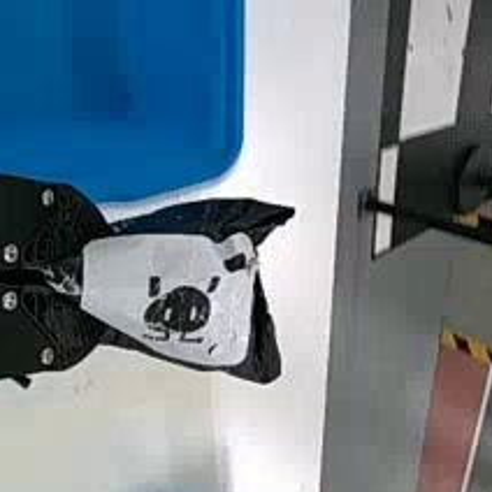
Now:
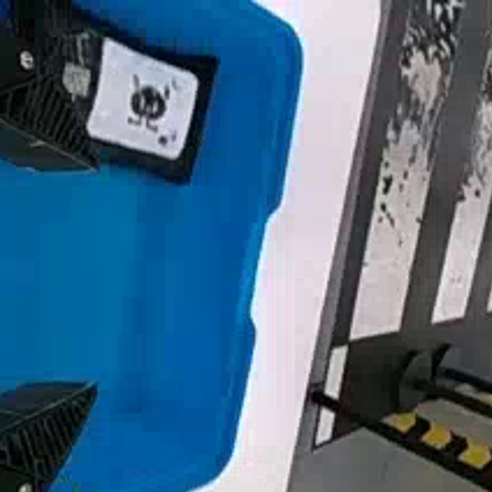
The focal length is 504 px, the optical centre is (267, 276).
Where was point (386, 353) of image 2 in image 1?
[441, 152]
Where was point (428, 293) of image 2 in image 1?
[485, 77]
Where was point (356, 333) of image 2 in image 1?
[406, 131]
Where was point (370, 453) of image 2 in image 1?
[434, 257]
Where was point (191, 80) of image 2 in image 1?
out of view
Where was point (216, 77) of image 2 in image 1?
out of view
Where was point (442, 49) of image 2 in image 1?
out of view
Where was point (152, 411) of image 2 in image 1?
[136, 113]
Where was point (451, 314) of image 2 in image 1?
out of view
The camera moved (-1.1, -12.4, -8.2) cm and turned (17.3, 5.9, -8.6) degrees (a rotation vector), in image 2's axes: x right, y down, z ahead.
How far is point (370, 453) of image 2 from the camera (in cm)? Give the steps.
Same point in image 1: (434, 257)
Lens distortion: small
Without the rotation = (434, 257) rotated by (-17.3, -5.9, 8.6) degrees = (373, 432)
Disparity in y = 432 - 453 = -21 px
Pixels from centre = 432 - 276 = 156 px
Depth = (focal length × move down - pixels from centre × move ahead) / disparity = (504 × (-12.4) - 156 × (-8.2)) / (-21) = (-6249.6 - (-1279.2)) / (-21) = -4970.4 / (-21) = 236.7 cm
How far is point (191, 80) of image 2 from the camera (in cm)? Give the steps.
Same point in image 1: out of view, so can't triangulate
Depth ≈ 32.4 cm
